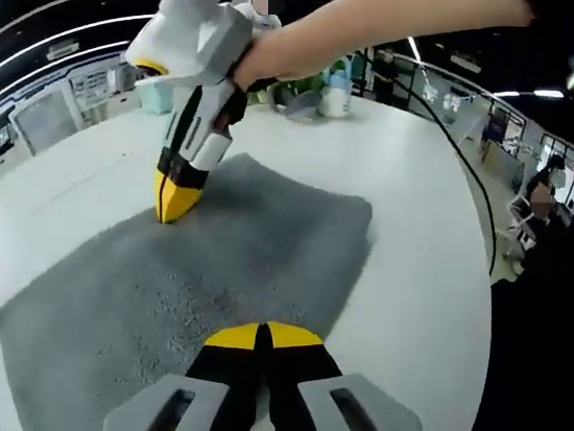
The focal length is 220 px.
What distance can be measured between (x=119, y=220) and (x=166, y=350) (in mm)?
161

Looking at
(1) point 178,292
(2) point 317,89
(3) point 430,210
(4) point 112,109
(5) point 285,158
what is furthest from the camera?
(4) point 112,109

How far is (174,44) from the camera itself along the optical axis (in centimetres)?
8.9

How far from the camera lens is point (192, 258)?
151 mm

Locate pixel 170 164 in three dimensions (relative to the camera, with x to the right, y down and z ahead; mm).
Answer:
(-98, -44, 165)

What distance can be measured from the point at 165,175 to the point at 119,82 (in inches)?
134.36

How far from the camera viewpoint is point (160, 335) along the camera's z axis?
10.2cm

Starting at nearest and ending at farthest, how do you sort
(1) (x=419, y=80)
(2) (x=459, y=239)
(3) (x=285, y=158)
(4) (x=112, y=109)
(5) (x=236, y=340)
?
(5) (x=236, y=340), (2) (x=459, y=239), (3) (x=285, y=158), (4) (x=112, y=109), (1) (x=419, y=80)

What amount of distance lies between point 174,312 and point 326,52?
8.11 inches

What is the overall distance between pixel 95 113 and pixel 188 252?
2.66 m

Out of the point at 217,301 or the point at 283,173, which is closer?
the point at 217,301

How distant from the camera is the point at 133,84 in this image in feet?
7.12

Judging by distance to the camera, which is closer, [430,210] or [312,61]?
[312,61]

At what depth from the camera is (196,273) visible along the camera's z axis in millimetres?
141

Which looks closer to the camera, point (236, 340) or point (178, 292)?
point (236, 340)

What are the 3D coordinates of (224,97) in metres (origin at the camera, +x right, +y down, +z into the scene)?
(-0.041, -0.081, 0.132)

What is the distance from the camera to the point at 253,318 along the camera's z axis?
0.12 m

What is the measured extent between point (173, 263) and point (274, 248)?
77 mm

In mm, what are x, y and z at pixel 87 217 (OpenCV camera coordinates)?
(-239, 0, 185)

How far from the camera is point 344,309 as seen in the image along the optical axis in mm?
141

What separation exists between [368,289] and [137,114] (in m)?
0.91

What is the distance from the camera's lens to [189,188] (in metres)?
0.16

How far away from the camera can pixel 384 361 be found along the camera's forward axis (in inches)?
4.32
